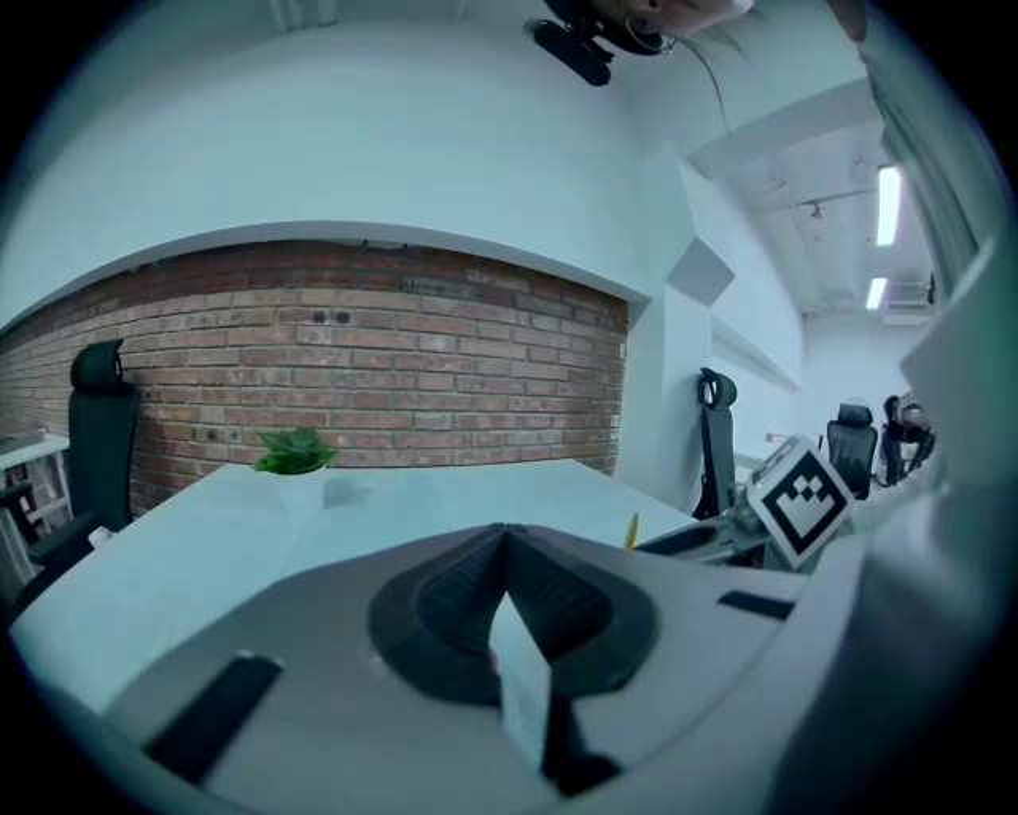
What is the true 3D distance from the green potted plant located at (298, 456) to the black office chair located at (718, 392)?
About 122.1 centimetres

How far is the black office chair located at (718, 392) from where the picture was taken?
About 71.5 centimetres

